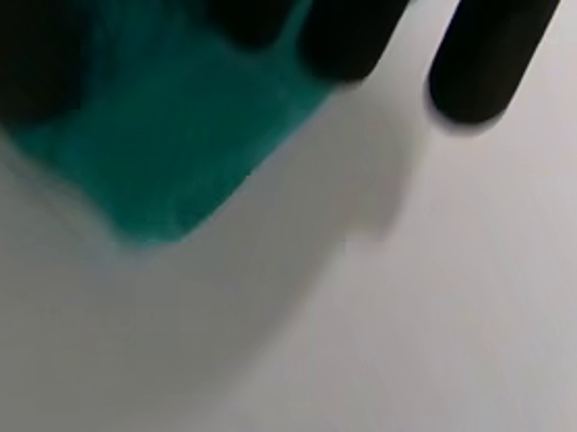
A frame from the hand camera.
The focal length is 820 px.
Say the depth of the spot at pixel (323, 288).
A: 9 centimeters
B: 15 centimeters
B
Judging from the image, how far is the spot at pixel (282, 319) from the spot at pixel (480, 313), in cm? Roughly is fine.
5 centimeters
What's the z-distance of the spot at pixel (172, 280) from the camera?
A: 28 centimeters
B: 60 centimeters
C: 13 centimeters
C
